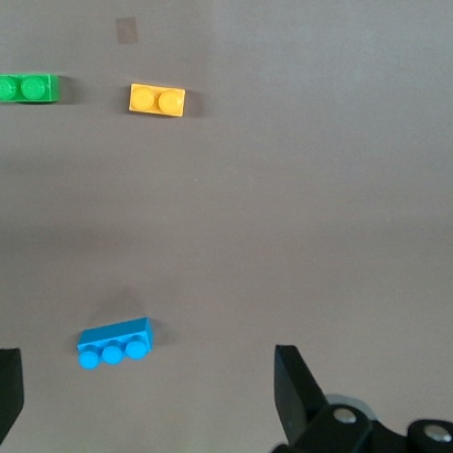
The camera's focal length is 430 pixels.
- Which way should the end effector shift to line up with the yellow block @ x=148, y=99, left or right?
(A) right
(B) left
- B
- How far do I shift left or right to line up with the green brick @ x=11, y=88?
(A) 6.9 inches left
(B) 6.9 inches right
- A
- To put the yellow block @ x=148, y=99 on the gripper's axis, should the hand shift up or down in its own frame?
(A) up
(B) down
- A
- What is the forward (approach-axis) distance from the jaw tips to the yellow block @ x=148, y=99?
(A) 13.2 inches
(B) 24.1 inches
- A
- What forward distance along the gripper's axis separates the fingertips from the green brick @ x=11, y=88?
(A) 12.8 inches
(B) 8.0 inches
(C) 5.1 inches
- A
